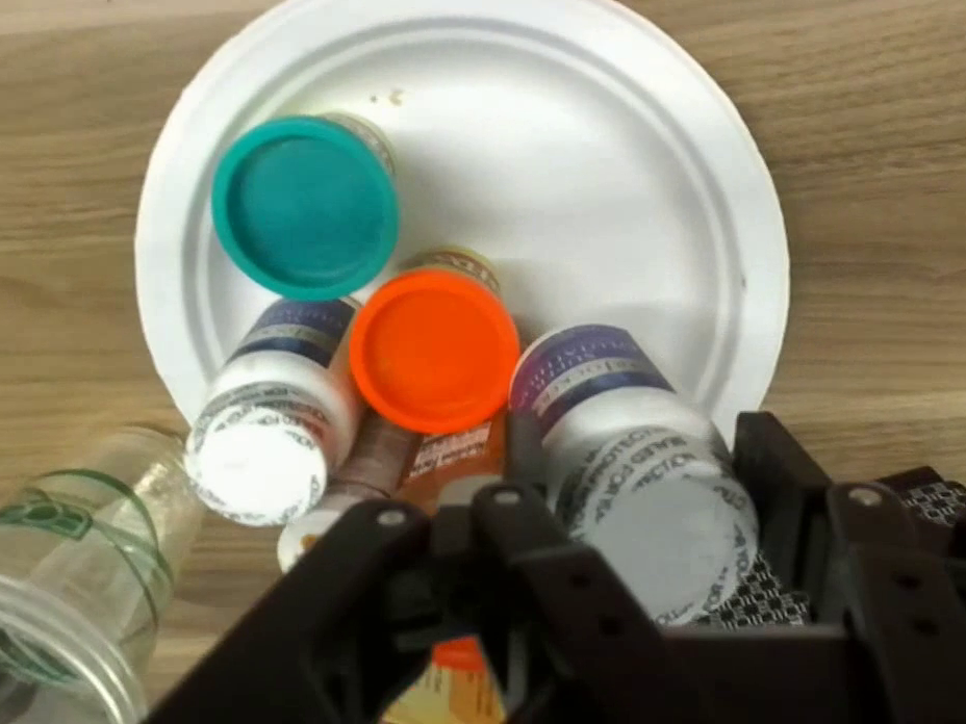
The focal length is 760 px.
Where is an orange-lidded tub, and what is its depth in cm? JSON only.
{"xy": [436, 350], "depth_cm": 22.9}
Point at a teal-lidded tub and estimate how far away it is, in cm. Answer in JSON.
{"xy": [306, 208], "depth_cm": 21.1}
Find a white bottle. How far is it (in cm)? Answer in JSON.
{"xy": [598, 375], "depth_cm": 18.4}
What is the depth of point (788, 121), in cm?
24.8
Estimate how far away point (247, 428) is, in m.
0.203
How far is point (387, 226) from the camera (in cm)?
21.1
